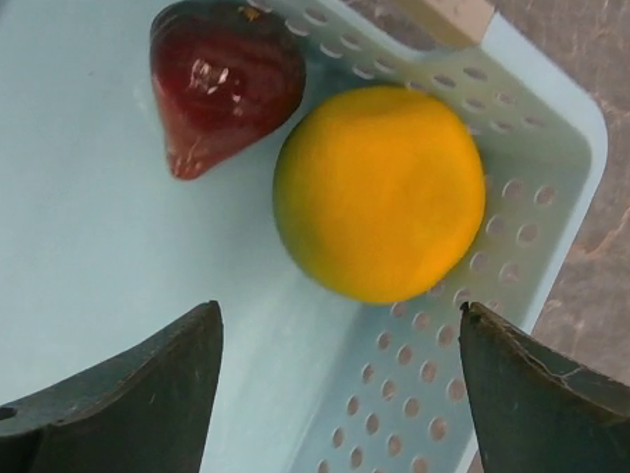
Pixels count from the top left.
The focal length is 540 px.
**I want to know how far the point at column 561, row 170 is from the camera.**
17.8 cm

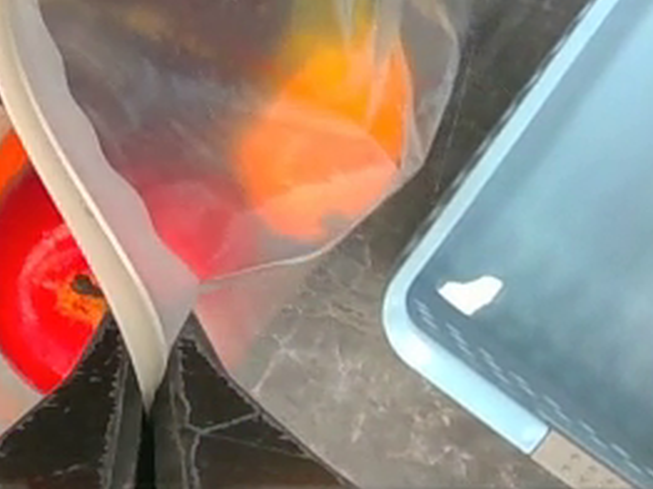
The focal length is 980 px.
**I want to know how far the point at column 624, row 305 is from the camera.**
39.3 cm

